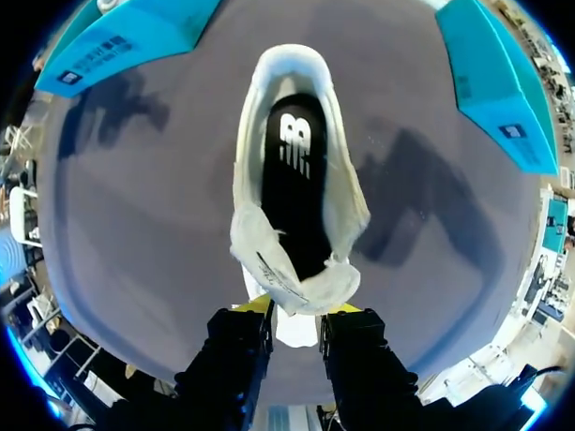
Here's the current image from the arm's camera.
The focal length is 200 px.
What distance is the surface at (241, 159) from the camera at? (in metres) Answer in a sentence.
Measured from the camera, the surface at (241, 159) is 0.129 m away.
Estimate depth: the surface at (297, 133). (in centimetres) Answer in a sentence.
The distance from the camera to the surface at (297, 133) is 16.8 cm.
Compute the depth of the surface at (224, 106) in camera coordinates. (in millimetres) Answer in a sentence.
The surface at (224, 106) is at a depth of 196 mm.
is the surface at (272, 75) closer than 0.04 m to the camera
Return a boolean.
false
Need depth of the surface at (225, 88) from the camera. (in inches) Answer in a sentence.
The z-distance from the camera to the surface at (225, 88) is 7.5 in.
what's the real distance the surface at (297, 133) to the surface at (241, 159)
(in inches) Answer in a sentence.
Measured in 3D, the distance from the surface at (297, 133) to the surface at (241, 159) is 2.6 in.
